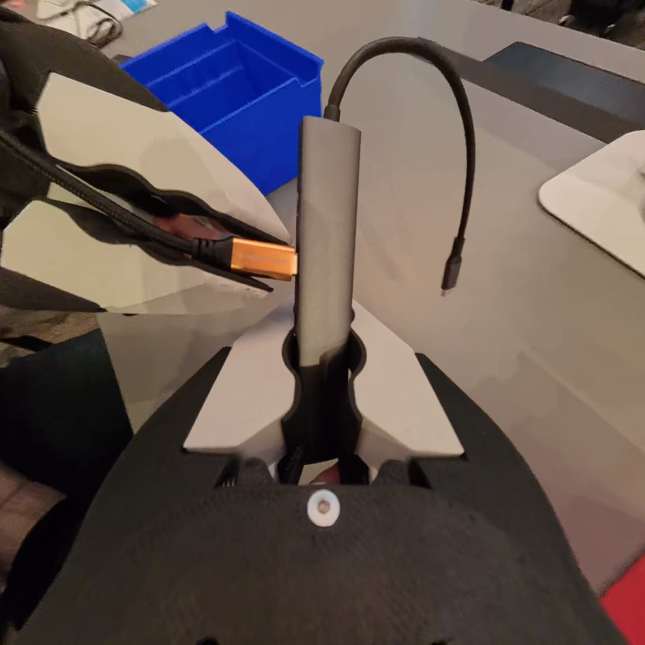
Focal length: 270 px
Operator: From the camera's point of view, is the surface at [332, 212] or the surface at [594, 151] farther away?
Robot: surface at [594, 151]
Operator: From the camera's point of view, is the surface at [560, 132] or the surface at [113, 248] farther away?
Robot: surface at [560, 132]
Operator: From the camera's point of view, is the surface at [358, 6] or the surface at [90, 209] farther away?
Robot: surface at [358, 6]
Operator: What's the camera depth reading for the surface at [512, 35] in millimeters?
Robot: 416
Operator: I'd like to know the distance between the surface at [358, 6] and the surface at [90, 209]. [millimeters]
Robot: 745
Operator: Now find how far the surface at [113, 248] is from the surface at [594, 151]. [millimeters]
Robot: 460
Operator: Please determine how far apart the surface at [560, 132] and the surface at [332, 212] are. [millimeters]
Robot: 405
